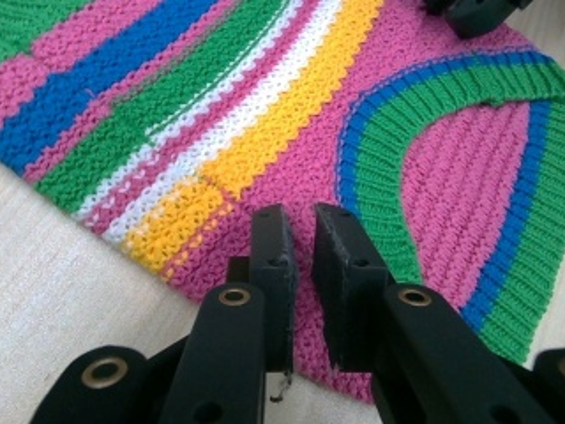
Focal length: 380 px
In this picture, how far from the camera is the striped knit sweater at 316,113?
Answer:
11.9 centimeters
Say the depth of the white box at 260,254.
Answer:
Not in frame
